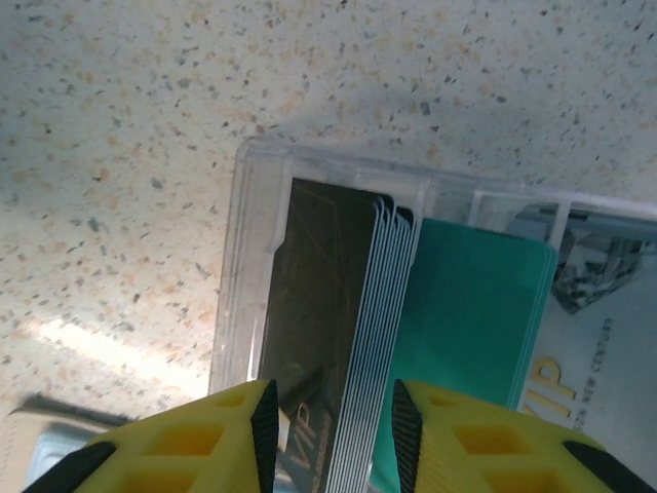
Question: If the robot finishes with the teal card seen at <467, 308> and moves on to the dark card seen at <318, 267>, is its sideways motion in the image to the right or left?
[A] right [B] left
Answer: B

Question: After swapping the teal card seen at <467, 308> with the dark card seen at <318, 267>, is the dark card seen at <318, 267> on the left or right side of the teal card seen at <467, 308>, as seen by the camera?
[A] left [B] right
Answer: B

